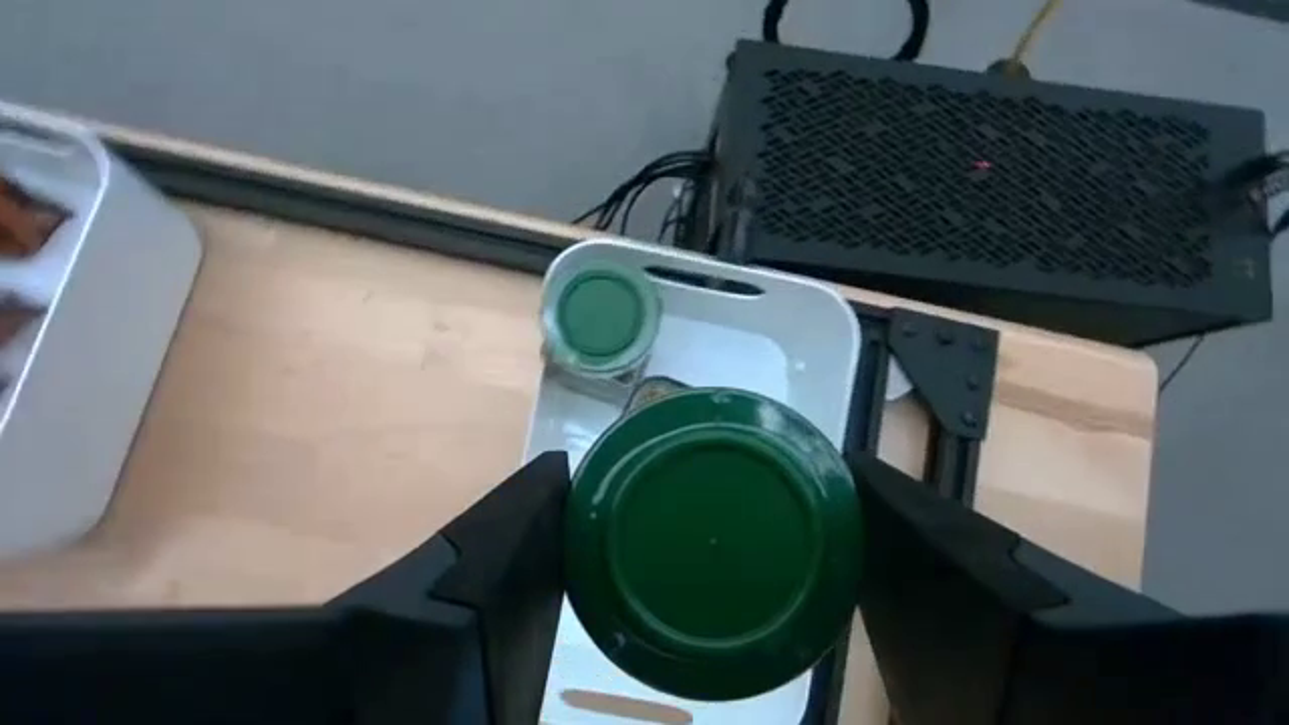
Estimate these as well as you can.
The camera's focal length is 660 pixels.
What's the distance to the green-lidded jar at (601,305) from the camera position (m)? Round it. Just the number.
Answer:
0.25
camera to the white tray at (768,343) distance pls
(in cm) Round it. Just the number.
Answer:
36
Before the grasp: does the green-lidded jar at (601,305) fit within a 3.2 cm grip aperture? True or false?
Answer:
false
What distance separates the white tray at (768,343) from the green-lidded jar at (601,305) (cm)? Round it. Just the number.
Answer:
14
